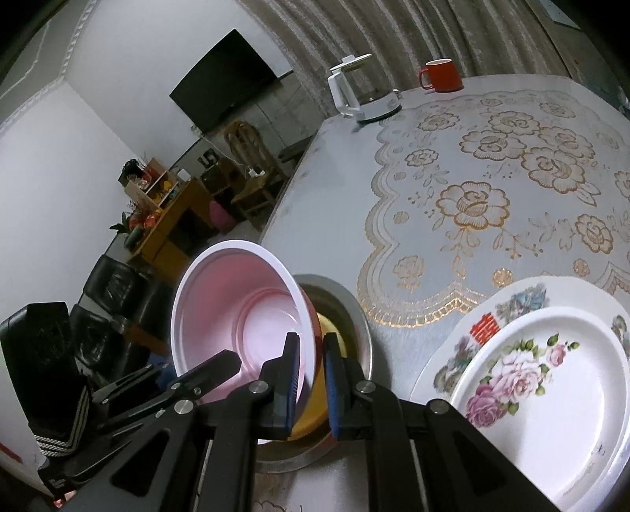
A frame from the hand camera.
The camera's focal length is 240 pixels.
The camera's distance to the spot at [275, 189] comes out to 210.1 centimetres.
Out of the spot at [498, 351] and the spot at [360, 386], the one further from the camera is the spot at [498, 351].
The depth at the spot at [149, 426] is 5.2 centimetres.
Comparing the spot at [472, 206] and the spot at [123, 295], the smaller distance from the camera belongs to the spot at [472, 206].
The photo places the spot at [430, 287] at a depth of 20.2 centimetres.
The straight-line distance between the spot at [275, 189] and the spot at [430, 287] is 210.4 centimetres.
